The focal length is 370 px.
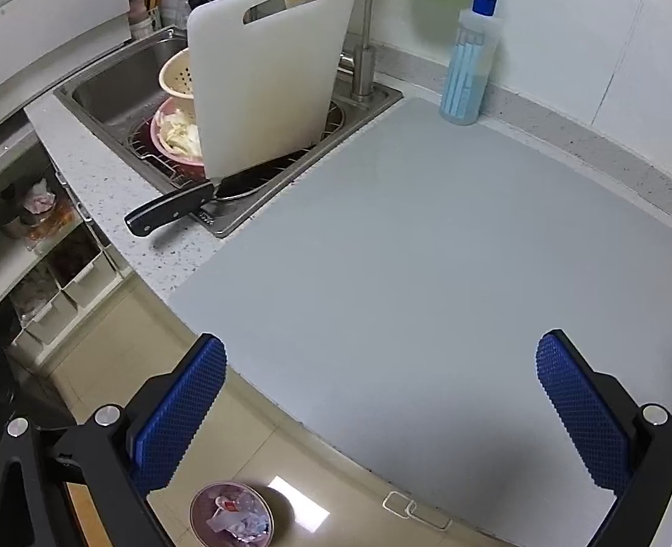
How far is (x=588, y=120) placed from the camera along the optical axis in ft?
1.460

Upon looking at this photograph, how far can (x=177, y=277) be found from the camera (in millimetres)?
374

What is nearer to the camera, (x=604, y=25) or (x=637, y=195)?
(x=604, y=25)

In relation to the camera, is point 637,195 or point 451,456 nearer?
point 451,456

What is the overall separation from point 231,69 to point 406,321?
0.305 meters

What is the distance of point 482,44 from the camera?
0.412 metres

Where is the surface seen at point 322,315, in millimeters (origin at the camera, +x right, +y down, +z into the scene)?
(-13, 40, 352)

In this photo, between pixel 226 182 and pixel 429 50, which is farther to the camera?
pixel 429 50

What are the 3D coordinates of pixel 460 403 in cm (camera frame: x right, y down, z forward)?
(10.5, 11.6, 30.0)

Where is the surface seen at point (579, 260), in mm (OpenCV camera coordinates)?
(293, -9, 383)

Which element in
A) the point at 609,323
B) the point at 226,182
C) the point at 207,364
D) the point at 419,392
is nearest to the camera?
the point at 207,364

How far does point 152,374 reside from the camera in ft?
3.818

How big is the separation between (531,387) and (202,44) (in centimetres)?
43.5

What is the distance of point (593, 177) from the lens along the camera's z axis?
0.471 meters

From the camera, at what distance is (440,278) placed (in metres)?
0.372

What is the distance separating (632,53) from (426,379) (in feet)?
1.680

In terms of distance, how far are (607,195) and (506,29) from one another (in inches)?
11.89

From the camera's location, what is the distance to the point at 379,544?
85.5 cm

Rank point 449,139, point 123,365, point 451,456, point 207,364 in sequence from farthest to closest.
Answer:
point 123,365 → point 449,139 → point 451,456 → point 207,364

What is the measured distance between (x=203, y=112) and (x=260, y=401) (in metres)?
0.962

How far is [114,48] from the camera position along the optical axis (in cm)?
75.9

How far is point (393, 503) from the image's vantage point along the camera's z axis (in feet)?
2.323

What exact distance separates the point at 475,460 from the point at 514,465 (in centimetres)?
3.6
